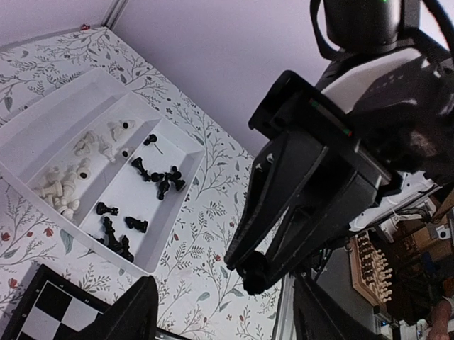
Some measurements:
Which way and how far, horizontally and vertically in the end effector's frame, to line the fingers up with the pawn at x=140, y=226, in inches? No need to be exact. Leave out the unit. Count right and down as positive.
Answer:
[-4, 5]
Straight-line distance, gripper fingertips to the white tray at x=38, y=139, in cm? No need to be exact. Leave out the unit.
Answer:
33
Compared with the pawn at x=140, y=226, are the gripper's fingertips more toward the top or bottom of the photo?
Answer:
bottom
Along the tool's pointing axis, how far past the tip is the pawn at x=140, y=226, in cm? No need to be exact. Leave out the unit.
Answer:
18
